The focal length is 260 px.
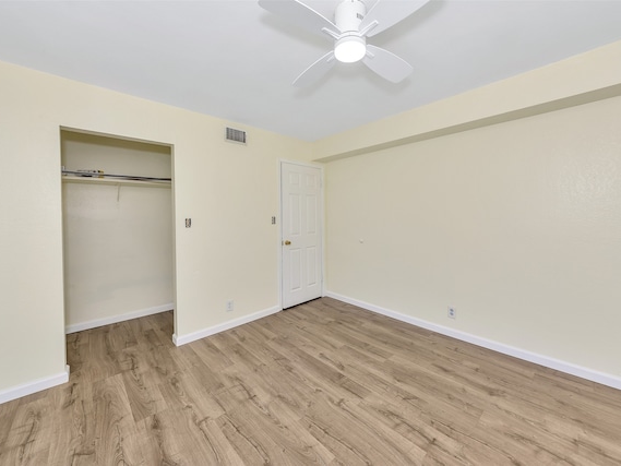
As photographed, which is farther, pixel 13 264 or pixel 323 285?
pixel 323 285

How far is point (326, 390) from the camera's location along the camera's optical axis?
2.07 metres

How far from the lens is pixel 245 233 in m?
3.35

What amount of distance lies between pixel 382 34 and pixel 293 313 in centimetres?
323

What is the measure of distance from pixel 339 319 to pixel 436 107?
2.74 metres

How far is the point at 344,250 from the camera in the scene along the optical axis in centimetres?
405

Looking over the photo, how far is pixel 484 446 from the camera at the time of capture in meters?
1.53

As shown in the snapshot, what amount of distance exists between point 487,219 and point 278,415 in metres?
2.60

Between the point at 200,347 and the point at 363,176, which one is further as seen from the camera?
the point at 363,176

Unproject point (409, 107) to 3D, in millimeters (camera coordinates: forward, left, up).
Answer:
(2770, -1085, 1366)

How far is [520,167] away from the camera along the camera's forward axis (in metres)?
2.38

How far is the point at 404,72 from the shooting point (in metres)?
1.72

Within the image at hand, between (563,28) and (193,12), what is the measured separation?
7.60ft

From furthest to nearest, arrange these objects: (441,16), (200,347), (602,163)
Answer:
(200,347), (602,163), (441,16)

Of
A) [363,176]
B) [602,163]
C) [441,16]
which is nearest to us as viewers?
[441,16]

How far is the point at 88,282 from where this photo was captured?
3.22m

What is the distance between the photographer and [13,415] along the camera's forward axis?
1871 millimetres

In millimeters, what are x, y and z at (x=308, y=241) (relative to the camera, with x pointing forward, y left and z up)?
(4072, 28, -137)

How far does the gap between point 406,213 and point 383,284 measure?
1.03 meters

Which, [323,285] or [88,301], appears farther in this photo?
[323,285]

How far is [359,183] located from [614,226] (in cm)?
255

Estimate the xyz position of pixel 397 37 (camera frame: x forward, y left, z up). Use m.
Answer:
(1.69, -0.58, 1.30)

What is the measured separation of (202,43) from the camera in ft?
5.77
